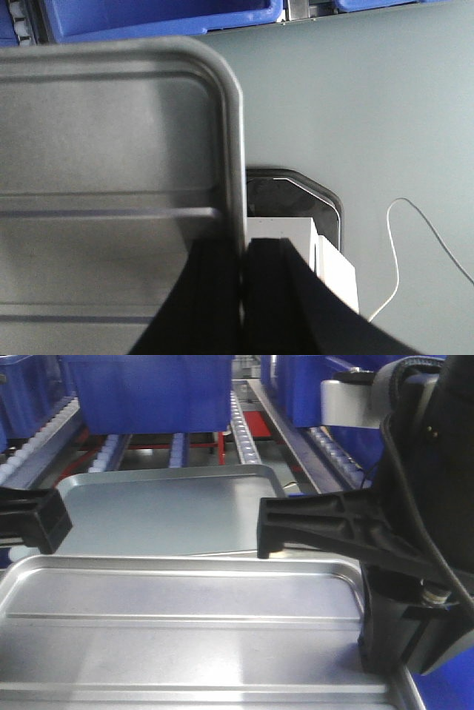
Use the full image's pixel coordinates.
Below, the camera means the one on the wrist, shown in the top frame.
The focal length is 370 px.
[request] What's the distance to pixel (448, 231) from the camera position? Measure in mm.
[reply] 1001
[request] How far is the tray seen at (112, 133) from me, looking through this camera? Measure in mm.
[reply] 113
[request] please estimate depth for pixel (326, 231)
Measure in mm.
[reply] 1000
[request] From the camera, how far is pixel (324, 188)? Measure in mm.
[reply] 1095
